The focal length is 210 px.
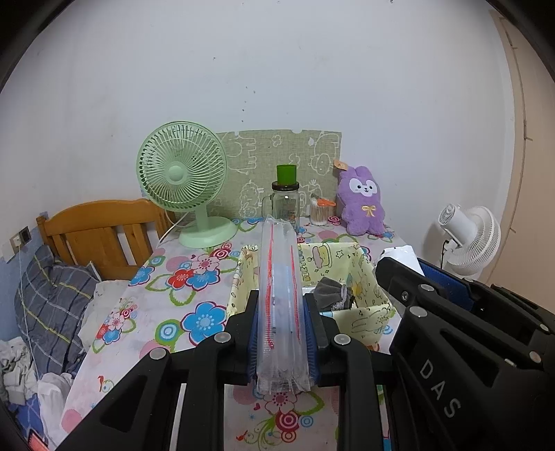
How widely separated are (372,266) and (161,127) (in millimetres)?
473

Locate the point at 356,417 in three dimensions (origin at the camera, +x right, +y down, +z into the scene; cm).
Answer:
(2.0, 4.7, 4.0)

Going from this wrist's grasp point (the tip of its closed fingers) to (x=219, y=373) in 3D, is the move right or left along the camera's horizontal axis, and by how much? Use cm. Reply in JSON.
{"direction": "left", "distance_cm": 2.1}

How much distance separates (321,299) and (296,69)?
2.027ft

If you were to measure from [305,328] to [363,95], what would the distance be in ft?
2.295

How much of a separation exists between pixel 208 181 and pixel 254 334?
1.350ft

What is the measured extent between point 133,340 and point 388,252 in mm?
381

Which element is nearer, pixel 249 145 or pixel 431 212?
pixel 249 145

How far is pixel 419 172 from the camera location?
0.637 metres

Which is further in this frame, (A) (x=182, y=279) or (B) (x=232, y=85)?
(B) (x=232, y=85)

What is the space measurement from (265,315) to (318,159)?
2.012 feet

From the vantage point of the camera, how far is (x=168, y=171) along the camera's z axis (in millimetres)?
387

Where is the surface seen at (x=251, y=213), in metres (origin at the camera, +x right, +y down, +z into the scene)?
(-0.092, -0.097, 0.695)

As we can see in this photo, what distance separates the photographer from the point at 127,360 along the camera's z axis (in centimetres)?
23.2

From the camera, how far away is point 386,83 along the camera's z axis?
1.595ft

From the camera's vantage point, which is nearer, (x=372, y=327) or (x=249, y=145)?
(x=372, y=327)

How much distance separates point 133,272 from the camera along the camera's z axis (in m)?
0.754

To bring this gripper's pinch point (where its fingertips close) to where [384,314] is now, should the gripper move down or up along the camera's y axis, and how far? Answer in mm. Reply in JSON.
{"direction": "down", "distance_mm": 49}

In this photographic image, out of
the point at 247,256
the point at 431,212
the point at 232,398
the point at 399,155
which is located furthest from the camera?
the point at 431,212

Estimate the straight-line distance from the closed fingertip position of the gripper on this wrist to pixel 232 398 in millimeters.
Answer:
187

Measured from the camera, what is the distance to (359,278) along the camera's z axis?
312mm

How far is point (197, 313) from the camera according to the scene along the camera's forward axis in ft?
1.112

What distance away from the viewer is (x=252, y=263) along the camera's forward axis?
0.349 m

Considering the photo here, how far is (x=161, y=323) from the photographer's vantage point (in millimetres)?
310

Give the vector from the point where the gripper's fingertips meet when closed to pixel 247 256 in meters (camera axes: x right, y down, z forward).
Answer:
(-0.050, -0.013, 0.200)

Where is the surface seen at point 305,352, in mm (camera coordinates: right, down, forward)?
(12, 50, 89)

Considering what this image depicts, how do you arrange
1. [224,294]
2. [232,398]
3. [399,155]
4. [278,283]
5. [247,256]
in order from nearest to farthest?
[278,283]
[232,398]
[247,256]
[224,294]
[399,155]
